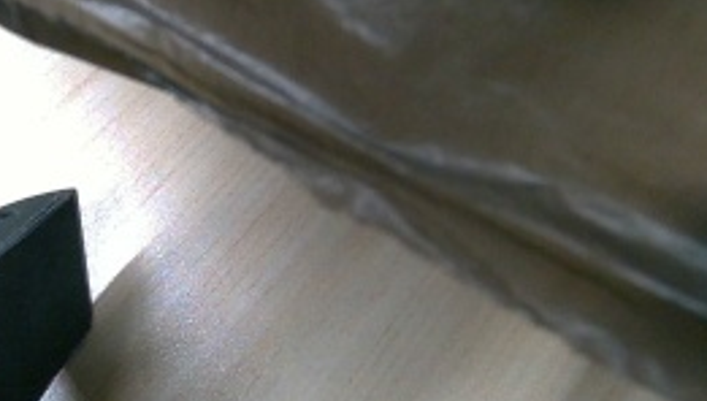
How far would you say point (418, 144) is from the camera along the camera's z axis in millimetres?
76

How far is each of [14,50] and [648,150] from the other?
119 mm

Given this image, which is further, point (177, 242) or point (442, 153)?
point (177, 242)

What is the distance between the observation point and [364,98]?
7.7cm

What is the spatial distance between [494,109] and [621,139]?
0.056 ft

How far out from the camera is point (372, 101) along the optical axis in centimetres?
7.7

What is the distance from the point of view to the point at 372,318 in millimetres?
101

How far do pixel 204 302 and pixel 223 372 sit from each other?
12mm

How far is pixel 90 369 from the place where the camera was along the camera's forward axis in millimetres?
95

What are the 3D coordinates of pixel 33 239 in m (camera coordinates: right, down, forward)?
(-0.039, 0.005, 0.070)

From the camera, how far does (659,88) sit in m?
0.080

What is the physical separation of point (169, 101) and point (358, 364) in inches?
2.44

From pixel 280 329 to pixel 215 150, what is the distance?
0.035 m

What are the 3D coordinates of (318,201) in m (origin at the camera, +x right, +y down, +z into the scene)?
(-0.006, 0.000, 0.102)

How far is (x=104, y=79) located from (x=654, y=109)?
0.099 meters

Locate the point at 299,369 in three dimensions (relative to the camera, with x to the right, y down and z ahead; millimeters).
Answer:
(-9, 28, 97)

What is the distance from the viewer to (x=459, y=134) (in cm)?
7.7

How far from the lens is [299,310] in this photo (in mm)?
100

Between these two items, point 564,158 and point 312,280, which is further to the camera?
point 312,280

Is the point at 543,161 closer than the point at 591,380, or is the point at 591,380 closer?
the point at 543,161

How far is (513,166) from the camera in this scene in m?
0.076
